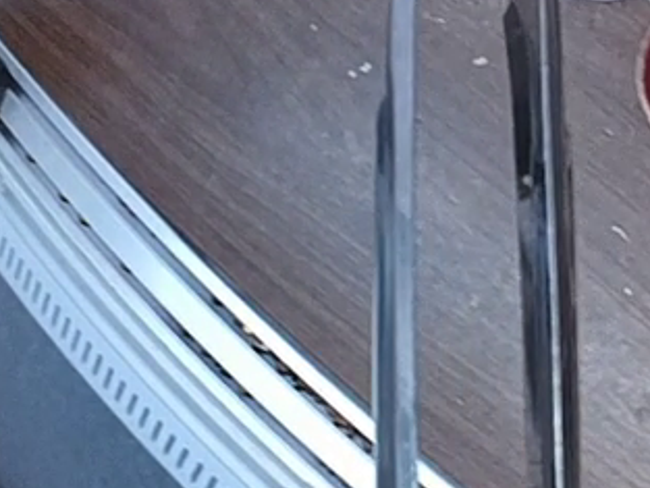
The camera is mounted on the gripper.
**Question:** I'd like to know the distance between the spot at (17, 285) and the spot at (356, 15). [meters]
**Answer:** Approx. 0.293 meters.

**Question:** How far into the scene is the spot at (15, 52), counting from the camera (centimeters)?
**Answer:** Approx. 41.6 centimeters.

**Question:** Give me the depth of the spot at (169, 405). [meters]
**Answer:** Approx. 0.383 meters.

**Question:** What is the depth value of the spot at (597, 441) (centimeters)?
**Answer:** Approx. 26.6 centimeters.

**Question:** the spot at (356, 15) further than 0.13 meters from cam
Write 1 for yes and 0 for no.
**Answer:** 1

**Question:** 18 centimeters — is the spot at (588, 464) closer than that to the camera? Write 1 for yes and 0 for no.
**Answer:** 0

